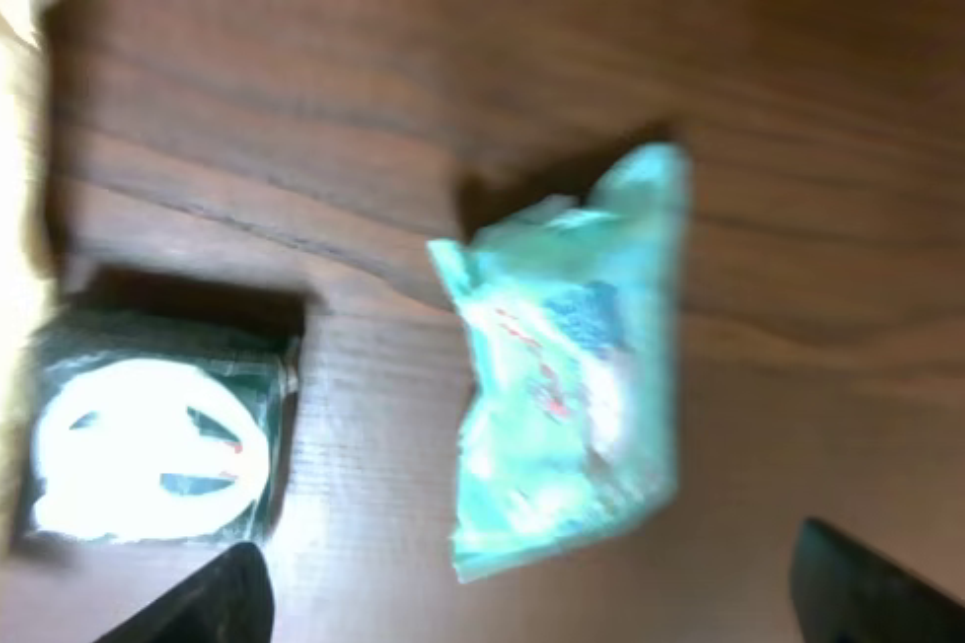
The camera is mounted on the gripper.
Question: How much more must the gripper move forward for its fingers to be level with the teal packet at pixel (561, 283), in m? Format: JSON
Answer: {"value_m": 0.080}

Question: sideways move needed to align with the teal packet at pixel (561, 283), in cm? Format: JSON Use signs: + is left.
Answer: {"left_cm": -1.1}

